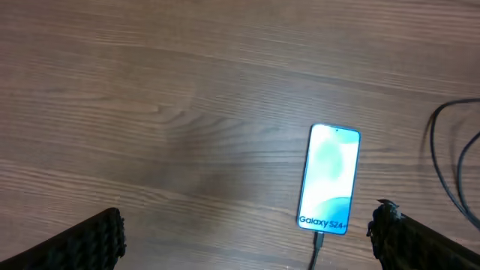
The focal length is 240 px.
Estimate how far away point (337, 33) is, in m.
0.39
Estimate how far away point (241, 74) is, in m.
0.38
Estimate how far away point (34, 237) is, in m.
0.35
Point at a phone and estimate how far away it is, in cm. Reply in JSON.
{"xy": [334, 143], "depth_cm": 36.6}
